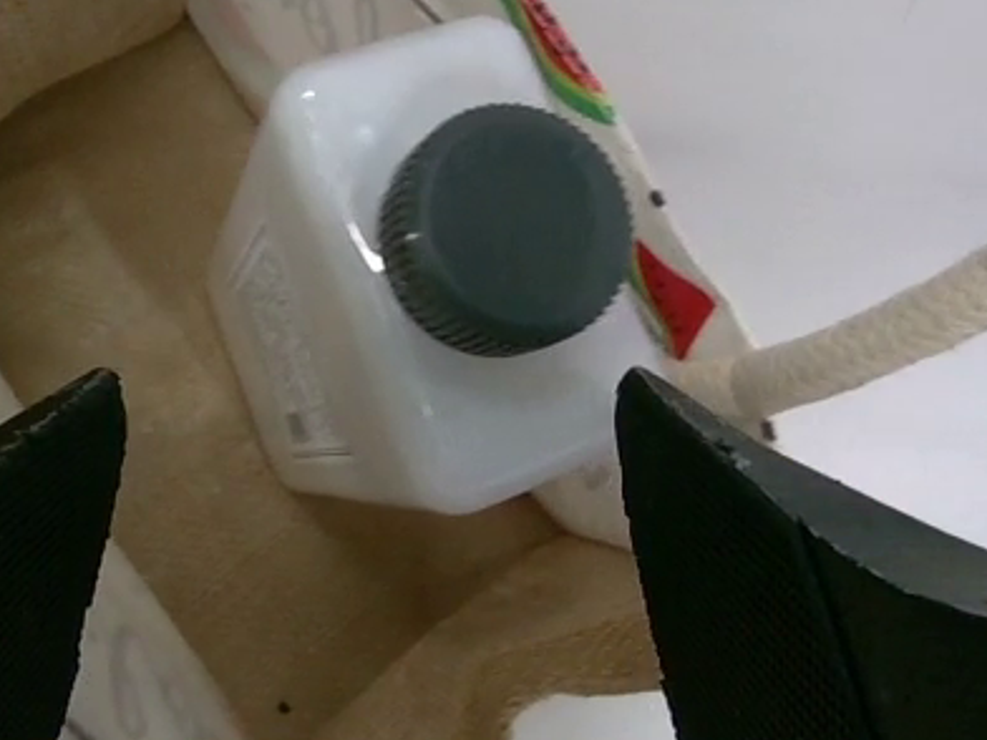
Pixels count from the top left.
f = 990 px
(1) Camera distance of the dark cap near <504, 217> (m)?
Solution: Roughly 0.137 metres.
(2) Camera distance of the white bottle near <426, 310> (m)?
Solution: Roughly 0.140 metres.
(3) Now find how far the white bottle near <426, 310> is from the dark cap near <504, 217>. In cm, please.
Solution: 1.7 centimetres
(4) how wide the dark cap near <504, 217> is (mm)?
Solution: I'd put it at 35 millimetres.
